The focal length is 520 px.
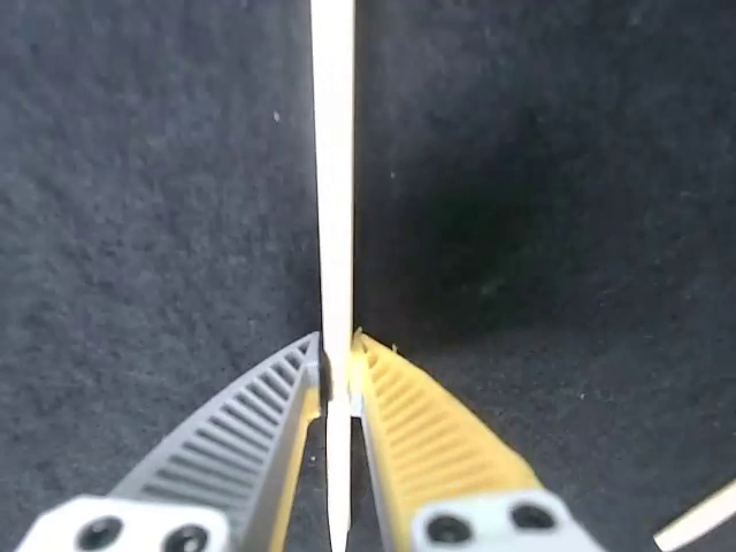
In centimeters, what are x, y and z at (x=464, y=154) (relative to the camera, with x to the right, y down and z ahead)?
(2.1, -2.2, 9.8)

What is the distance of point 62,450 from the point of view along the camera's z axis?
0.138 m

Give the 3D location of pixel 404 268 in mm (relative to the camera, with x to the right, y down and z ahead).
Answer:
(11, 0, 111)

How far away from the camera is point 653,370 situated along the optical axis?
0.129 metres

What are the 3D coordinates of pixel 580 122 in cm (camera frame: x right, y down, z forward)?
(4.1, -2.7, 9.6)

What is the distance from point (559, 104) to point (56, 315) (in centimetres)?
11.1

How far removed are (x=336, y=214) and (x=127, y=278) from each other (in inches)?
1.86

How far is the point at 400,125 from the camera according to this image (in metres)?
0.095

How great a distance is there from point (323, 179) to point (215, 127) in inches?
0.85

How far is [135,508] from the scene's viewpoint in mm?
73

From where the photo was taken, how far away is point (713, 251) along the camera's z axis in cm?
11.2

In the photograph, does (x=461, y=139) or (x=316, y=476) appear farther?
(x=316, y=476)

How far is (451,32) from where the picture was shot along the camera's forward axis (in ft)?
0.287

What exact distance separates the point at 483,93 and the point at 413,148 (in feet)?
0.050

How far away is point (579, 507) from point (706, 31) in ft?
0.433

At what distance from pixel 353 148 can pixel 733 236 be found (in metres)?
0.082

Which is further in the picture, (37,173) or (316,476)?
(316,476)

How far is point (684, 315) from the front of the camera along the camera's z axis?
0.121 m

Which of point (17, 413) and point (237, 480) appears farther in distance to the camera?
point (17, 413)

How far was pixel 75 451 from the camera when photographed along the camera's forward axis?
139 millimetres

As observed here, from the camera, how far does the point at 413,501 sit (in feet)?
0.265
